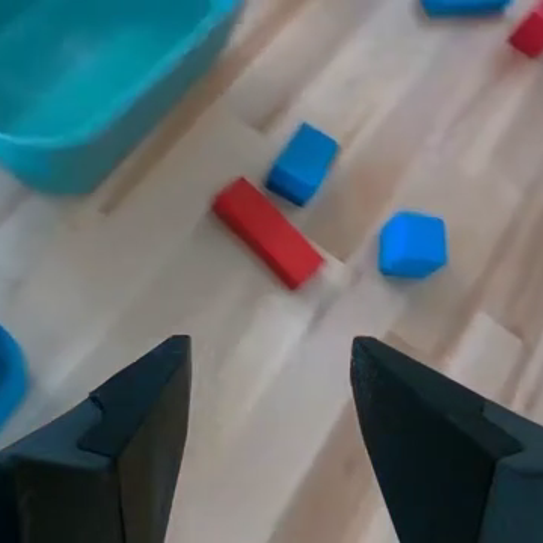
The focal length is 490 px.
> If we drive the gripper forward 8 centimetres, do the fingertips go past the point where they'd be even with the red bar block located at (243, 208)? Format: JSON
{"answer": false}
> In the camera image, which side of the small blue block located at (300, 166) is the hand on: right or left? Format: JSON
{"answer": "left"}
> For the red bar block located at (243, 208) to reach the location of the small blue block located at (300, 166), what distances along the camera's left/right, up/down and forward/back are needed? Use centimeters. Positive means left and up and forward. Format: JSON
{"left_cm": -3.6, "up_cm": 2.8, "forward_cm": 1.0}
